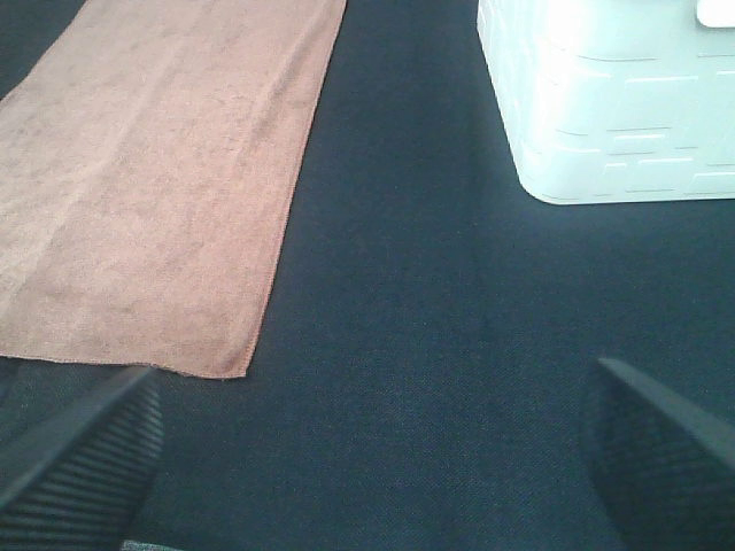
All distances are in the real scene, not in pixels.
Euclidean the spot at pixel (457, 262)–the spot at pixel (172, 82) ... 26.4 centimeters
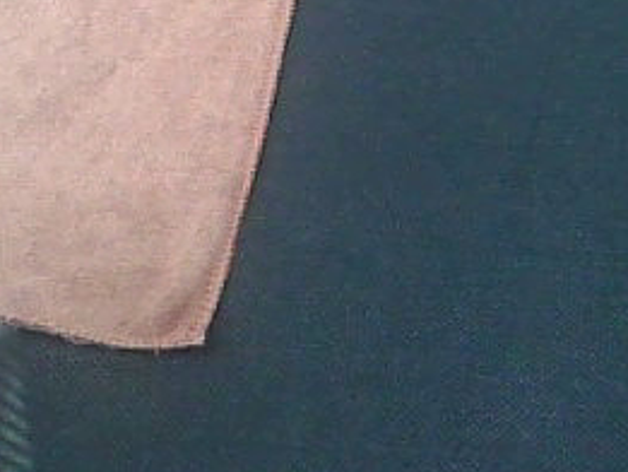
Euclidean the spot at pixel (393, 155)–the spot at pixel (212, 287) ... 6.1 centimeters
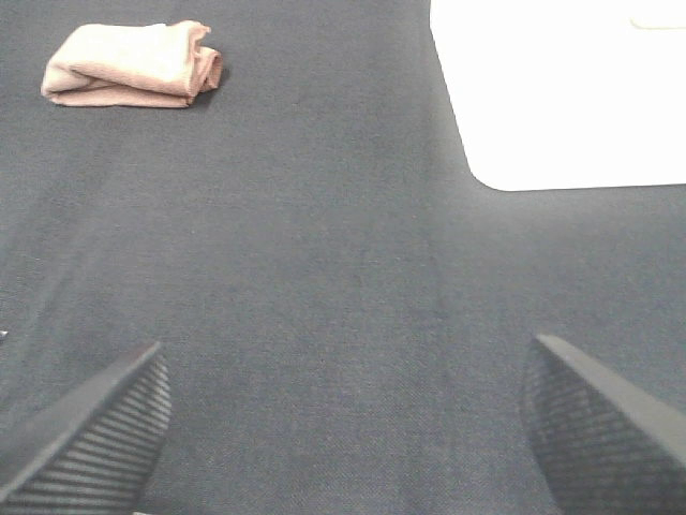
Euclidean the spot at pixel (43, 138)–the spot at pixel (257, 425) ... 36.6 centimeters
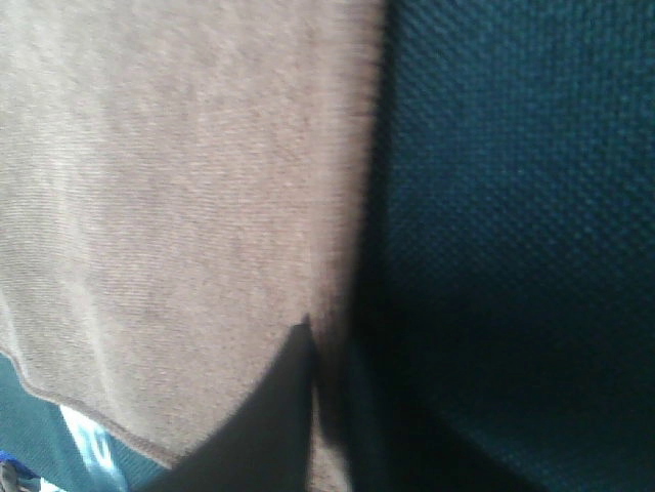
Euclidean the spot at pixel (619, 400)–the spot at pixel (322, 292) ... 5.8 centimeters
